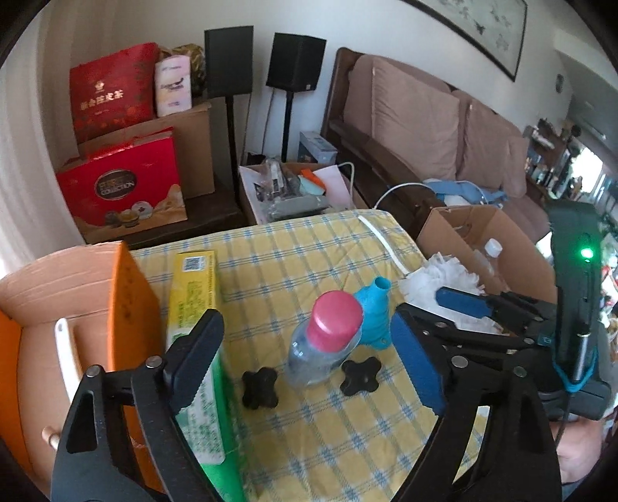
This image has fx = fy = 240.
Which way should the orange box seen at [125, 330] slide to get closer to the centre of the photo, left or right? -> right
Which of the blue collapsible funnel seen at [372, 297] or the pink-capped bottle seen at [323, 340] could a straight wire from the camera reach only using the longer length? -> the blue collapsible funnel
